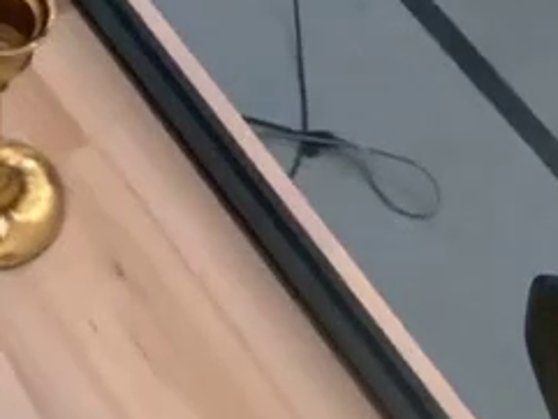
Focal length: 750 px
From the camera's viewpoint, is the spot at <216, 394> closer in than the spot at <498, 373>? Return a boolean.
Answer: true
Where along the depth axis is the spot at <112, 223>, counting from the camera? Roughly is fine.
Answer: 37 cm
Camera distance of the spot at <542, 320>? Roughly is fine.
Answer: 11 cm
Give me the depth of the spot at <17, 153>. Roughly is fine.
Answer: 36 cm
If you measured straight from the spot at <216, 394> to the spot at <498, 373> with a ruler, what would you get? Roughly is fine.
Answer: 114 cm
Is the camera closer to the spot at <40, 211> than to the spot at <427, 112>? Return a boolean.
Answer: true
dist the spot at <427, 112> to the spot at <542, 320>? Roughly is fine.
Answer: 150 cm
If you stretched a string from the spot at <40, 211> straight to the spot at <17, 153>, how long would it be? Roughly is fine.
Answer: 3 cm
